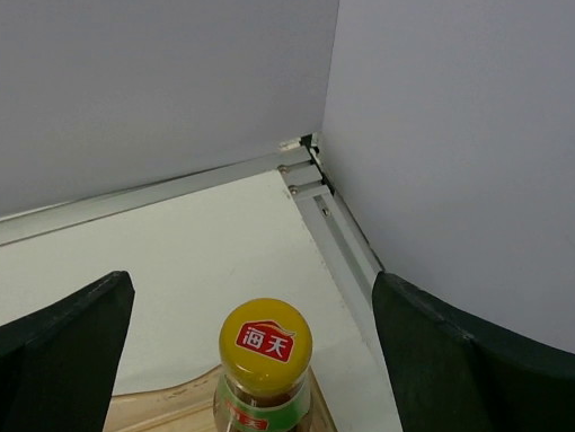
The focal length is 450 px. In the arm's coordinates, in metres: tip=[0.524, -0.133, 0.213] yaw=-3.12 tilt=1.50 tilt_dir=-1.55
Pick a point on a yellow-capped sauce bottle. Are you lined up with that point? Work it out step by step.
Yellow-capped sauce bottle: pixel (262, 400)
Spot straight below the gripper: (251, 302)
Error right in the image ≈ 0.003 m
Error up in the image ≈ -0.028 m
Image right, in the arm's axes = (cos(yaw), sin(yaw)) = (cos(-3.12), sin(-3.12)) = (-1.000, -0.022)
Image up, in the arm's axes = (-sin(yaw), cos(yaw)) = (0.022, -1.000)
Move = error right × image right + error up × image up = 0.003 × (-1.000, -0.022) + (-0.028) × (0.022, -1.000) = (-0.004, 0.028) m
Goal = tip + move = (0.524, -0.133) + (-0.004, 0.028) = (0.520, -0.105) m
Distance to move = √((-0.004)² + 0.028²) = 0.028 m
Lined up (within 0.02 m)? 0.028 ≥ 0.02, so no
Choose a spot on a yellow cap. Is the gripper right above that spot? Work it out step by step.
Yellow cap: pixel (265, 338)
Spot straight below the gripper: (251, 302)
Error right in the image ≈ 0.005 m
Error up in the image ≈ -0.013 m
Image right, in the arm's axes = (cos(yaw), sin(yaw)) = (cos(-3.12), sin(-3.12)) = (-1.000, -0.022)
Image up, in the arm's axes = (-sin(yaw), cos(yaw)) = (0.022, -1.000)
Move = error right × image right + error up × image up = 0.005 × (-1.000, -0.022) + (-0.013) × (0.022, -1.000) = (-0.005, 0.013) m
Goal = tip + move = (0.524, -0.133) + (-0.005, 0.013) = (0.519, -0.120) m
Distance to move = √((-0.005)² + 0.013²) = 0.014 m
Lined up (within 0.02 m)? 0.014 < 0.02, so yes
